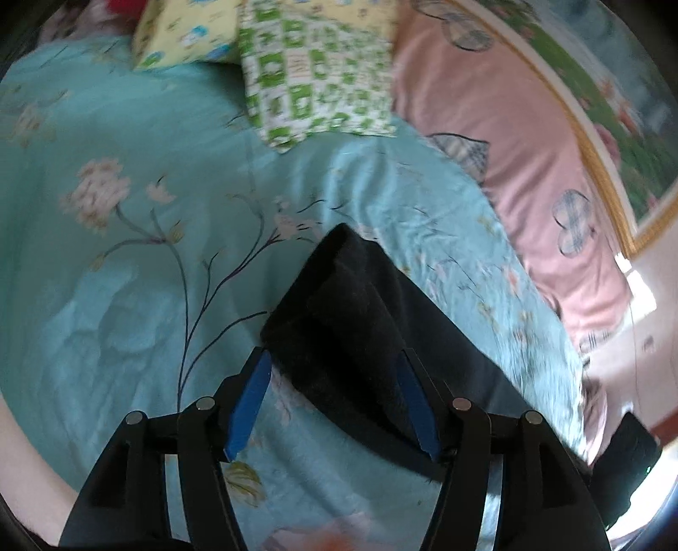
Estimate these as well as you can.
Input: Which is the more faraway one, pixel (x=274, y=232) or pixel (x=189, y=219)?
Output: Looks like pixel (x=274, y=232).
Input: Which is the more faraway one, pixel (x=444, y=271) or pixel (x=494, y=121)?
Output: Looks like pixel (x=494, y=121).
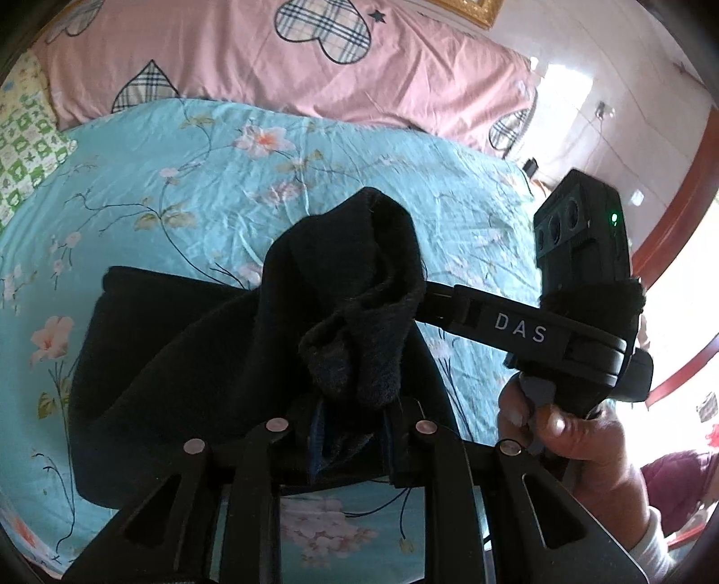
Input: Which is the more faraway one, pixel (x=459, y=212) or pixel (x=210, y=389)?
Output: Looks like pixel (x=459, y=212).
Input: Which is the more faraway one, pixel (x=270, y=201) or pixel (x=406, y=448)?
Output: Looks like pixel (x=270, y=201).
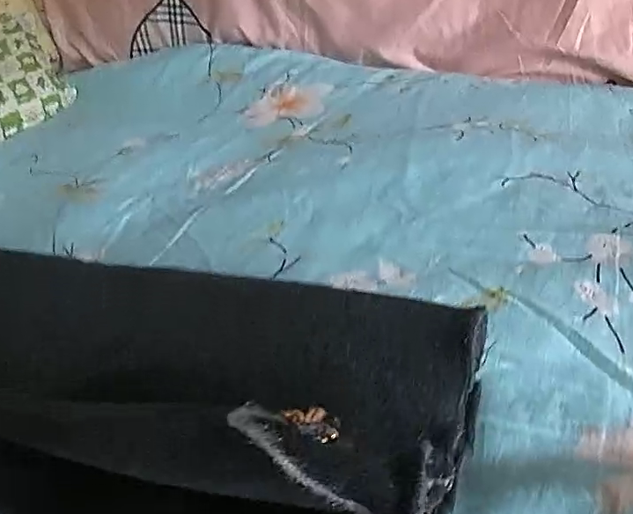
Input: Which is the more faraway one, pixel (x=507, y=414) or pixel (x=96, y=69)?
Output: Looks like pixel (x=96, y=69).
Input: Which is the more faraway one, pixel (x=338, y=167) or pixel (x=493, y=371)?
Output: Looks like pixel (x=338, y=167).
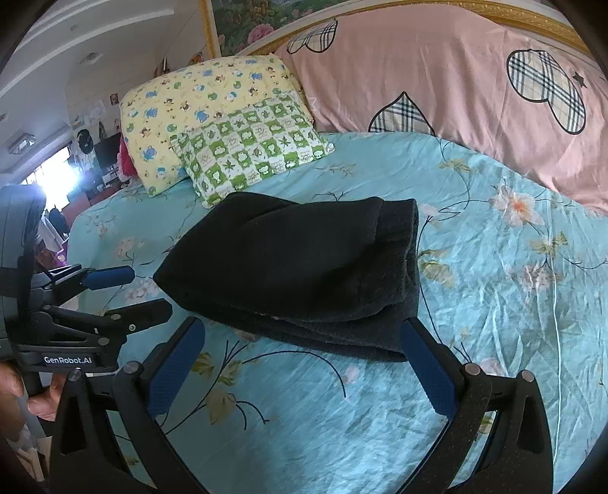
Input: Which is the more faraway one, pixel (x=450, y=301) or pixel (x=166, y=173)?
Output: Looks like pixel (x=166, y=173).
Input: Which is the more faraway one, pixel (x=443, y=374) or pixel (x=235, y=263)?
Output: Looks like pixel (x=235, y=263).
